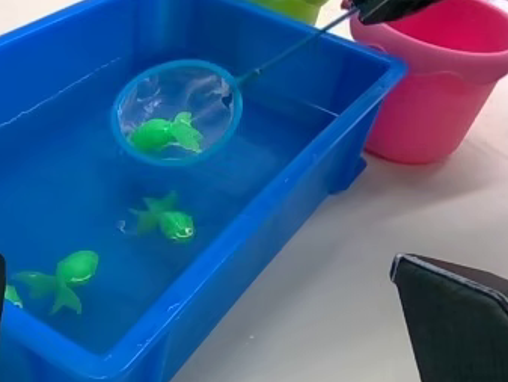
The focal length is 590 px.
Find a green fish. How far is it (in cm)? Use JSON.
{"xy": [160, 215], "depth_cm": 32.2}
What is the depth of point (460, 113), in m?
0.38
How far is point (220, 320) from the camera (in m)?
0.30
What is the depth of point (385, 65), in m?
0.34
